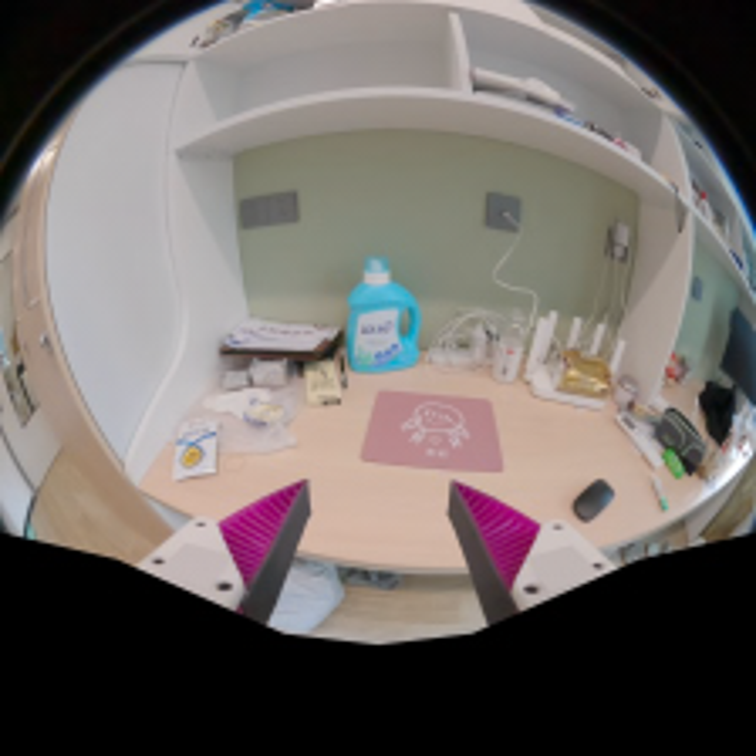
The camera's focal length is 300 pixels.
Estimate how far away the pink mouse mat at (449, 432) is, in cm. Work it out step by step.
Physical size ≈ 25.9 cm
Edges: (370, 426), (498, 436)
Size in pixels = √((498 - 370)² + (436 - 426)²) = 128 px
Distance = focal length · physical size / size in pixels = 300 · 25.9 / 128 = 60.7 cm
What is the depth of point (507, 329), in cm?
63.8
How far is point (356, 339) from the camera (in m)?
0.69
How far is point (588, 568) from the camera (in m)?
0.06
